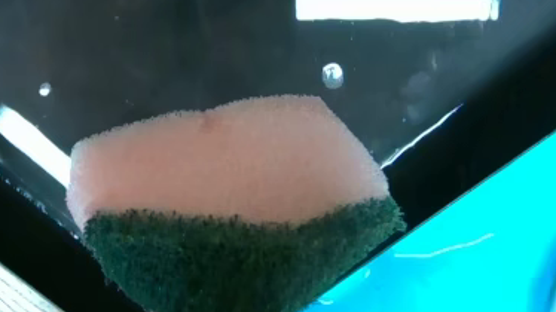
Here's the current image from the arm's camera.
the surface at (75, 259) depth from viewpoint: 22.3 cm
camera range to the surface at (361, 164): 8.0 cm
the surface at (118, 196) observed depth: 6.7 cm
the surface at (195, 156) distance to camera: 7.5 cm
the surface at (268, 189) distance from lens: 7.2 cm
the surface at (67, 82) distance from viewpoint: 19.8 cm
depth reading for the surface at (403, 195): 21.2 cm
